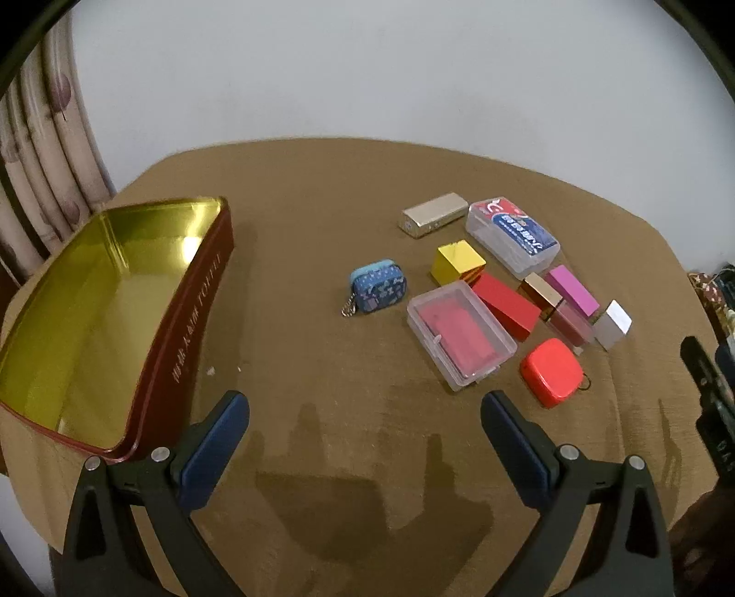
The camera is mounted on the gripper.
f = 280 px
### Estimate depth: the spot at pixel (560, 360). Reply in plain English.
It's about 188 mm away.

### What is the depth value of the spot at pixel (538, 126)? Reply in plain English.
About 392 mm from the camera.

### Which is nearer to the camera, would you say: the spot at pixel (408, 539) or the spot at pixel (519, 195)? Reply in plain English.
Should be the spot at pixel (408, 539).

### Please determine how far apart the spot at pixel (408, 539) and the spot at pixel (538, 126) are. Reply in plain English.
roughly 645 mm

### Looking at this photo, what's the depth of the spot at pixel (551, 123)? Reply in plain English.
Approximately 375 mm.

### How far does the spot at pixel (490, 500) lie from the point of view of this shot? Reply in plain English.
Estimated at 142 mm.

